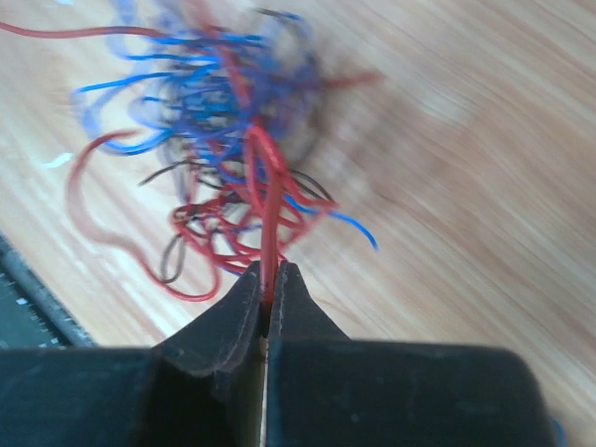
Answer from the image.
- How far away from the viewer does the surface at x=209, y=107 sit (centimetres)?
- Roughly 22.3 cm.
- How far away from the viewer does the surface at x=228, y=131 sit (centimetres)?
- Roughly 21.4 cm.
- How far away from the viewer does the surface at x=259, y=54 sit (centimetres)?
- Roughly 21.0 cm.
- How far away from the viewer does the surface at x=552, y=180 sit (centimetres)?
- Roughly 16.8 cm.
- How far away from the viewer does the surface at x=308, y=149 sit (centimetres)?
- Roughly 21.1 cm.
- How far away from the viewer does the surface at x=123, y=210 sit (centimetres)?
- Roughly 28.2 cm.
